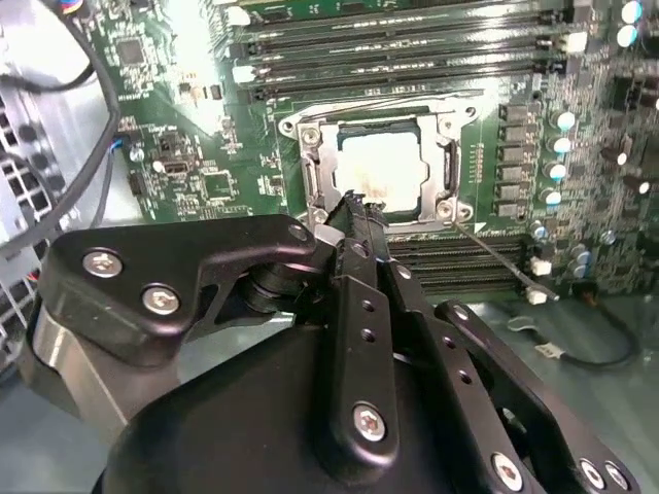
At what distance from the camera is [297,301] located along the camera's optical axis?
0.11 metres

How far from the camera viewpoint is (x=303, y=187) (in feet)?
0.76

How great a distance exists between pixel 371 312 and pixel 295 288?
2.7 cm

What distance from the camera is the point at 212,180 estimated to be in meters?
0.23

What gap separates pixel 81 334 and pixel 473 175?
0.20 meters

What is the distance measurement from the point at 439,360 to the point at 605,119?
18.7 cm

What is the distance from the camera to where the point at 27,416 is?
0.21 meters

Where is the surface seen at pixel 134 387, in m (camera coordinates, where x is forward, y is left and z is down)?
(0.064, 0.031, 0.023)

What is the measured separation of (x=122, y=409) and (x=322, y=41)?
7.14 inches

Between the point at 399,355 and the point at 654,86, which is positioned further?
the point at 654,86

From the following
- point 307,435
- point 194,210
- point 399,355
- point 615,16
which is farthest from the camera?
point 194,210

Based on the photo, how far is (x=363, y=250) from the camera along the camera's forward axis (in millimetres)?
125

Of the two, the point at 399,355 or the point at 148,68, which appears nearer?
the point at 399,355

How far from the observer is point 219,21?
0.638ft

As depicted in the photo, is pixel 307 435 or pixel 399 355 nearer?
pixel 307 435

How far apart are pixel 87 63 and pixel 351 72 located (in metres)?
0.14

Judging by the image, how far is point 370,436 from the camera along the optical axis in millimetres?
60

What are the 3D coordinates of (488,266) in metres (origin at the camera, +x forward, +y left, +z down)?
(0.244, -0.097, 0.013)

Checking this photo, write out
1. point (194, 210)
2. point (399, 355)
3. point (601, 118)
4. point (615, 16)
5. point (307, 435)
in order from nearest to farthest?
point (307, 435) → point (399, 355) → point (615, 16) → point (601, 118) → point (194, 210)

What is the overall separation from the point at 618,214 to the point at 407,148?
12.7 centimetres

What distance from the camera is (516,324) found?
9.43 inches

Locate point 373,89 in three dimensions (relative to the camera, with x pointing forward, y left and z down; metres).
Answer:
(0.203, -0.023, -0.078)

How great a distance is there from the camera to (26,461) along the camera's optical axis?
0.18 metres
